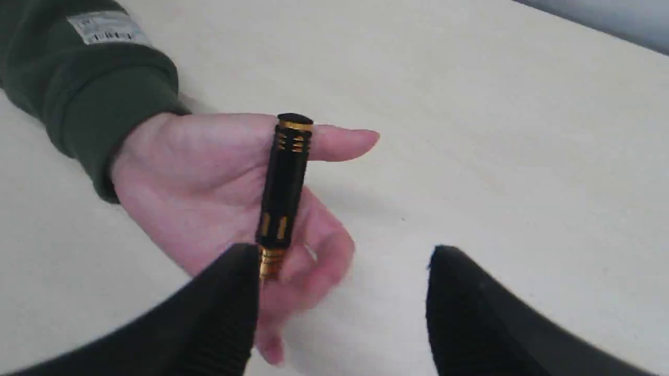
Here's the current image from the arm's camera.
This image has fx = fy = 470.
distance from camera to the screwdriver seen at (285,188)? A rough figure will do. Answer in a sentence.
The camera is 21 centimeters from the screwdriver seen at (285,188).
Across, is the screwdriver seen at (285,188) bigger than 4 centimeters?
No
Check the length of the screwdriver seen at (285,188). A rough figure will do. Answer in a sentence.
I'd say 8 centimeters.
